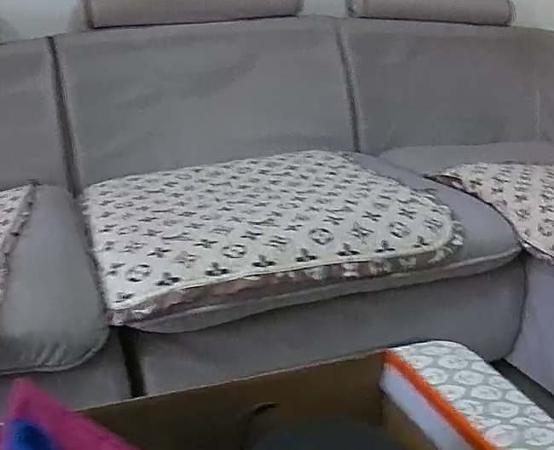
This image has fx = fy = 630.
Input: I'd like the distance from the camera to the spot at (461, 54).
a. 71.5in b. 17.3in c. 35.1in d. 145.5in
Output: a
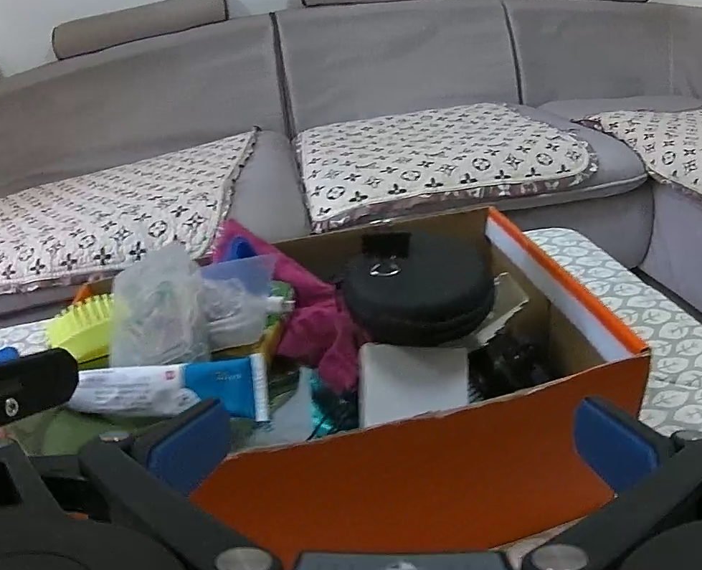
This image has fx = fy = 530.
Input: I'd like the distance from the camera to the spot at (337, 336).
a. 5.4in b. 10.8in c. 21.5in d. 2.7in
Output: b
